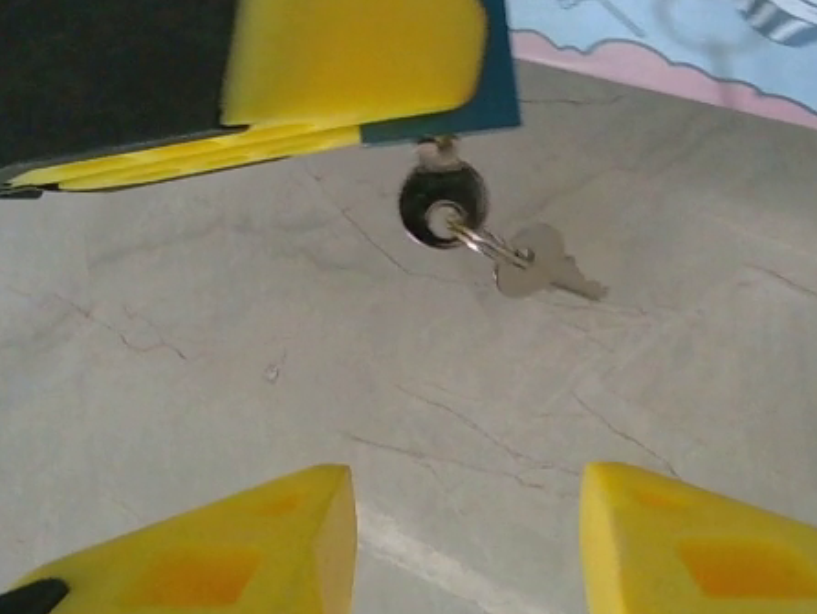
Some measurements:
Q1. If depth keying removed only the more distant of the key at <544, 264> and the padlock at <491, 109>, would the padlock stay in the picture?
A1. yes

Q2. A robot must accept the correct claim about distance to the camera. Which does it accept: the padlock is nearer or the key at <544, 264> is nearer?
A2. the padlock is nearer

